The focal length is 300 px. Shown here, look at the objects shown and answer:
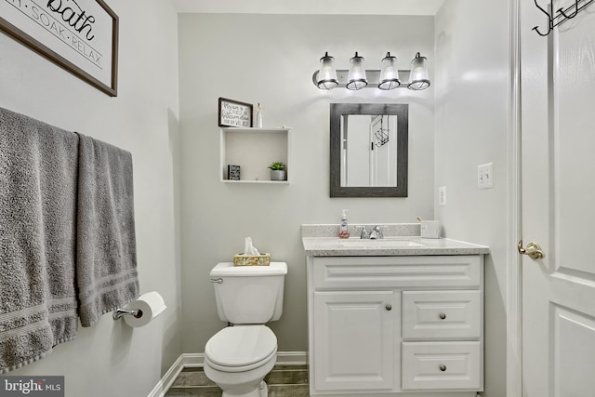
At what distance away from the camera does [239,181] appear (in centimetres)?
200

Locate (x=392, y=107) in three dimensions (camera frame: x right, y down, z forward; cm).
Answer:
(67, -64, 210)

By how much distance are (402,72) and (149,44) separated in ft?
5.27

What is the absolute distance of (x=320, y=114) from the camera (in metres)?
2.11

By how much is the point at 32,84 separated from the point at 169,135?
3.35ft

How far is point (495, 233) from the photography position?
1.44m

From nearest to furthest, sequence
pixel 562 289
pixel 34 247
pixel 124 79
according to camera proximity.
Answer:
pixel 34 247 < pixel 562 289 < pixel 124 79

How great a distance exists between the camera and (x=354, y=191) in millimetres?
2104

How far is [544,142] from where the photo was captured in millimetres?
1179

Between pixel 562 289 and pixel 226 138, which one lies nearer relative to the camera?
pixel 562 289

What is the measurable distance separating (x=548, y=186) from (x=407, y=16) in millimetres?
1575

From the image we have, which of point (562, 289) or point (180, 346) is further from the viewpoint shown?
point (180, 346)

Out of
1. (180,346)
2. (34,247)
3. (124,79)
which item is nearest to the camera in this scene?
(34,247)

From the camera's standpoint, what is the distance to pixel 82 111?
1.11 m

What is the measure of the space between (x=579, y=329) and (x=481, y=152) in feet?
2.86

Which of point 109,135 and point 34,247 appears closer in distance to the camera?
point 34,247

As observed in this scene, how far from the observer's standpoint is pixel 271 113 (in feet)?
6.88

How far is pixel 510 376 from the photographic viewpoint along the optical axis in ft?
4.42

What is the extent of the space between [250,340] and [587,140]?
164cm

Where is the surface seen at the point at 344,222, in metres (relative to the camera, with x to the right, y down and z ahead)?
(0.32, 0.17, 2.05)

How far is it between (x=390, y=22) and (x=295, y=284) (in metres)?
1.97

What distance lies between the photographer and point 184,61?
208 cm

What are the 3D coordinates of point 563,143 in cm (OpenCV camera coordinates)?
(98, -20, 109)
